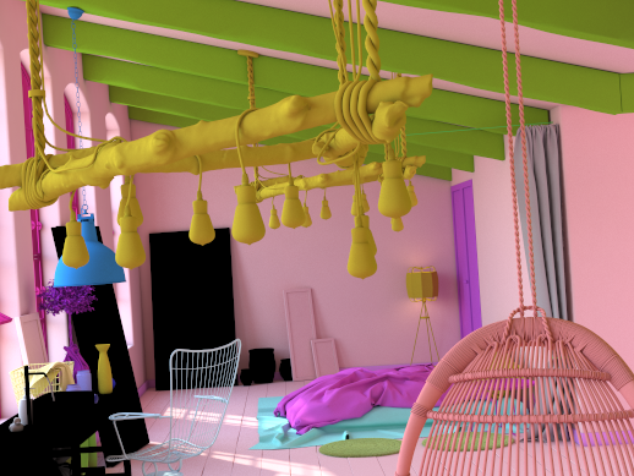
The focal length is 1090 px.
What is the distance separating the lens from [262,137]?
128 inches

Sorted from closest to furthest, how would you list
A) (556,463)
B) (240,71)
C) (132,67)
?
(556,463)
(240,71)
(132,67)

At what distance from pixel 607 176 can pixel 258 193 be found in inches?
118

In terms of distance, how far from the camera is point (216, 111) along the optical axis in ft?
44.4

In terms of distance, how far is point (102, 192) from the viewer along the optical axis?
12.4 meters

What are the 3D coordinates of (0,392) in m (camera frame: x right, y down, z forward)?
(-2.42, 1.18, 8.15)

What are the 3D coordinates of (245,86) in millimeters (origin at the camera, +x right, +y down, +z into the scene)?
(-778, -1643, 11727)

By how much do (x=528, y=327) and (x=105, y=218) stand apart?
9818mm

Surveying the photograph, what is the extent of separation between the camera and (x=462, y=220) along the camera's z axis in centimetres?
1475

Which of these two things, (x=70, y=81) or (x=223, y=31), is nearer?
(x=223, y=31)

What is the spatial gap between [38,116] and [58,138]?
6100 millimetres

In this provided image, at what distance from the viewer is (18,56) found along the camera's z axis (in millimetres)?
8653

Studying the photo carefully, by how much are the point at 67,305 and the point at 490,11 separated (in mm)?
4172

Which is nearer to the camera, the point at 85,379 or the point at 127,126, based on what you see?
the point at 85,379

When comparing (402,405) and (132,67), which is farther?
(132,67)

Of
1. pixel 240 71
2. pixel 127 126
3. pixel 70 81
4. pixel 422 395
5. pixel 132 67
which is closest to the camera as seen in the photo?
pixel 422 395

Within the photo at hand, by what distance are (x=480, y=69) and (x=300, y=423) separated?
4478 millimetres

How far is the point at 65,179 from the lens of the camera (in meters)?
3.83

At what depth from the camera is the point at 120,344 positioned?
34.9 feet

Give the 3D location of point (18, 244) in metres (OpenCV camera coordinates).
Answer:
(-2.30, 0.05, 8.24)

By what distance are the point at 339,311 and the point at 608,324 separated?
6.34 metres

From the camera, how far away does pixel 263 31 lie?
304 inches

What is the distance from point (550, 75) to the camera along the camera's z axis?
25.5 feet
